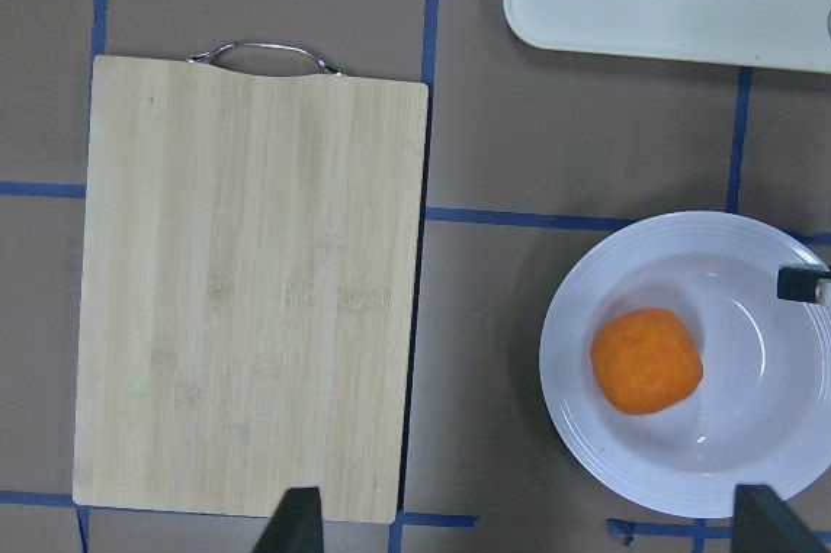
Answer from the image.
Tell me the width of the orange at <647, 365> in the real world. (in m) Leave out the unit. 0.075
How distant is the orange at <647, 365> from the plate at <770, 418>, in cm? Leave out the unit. 12.8
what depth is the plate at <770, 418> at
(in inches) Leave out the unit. 20.4
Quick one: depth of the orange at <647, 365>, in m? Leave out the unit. 0.470
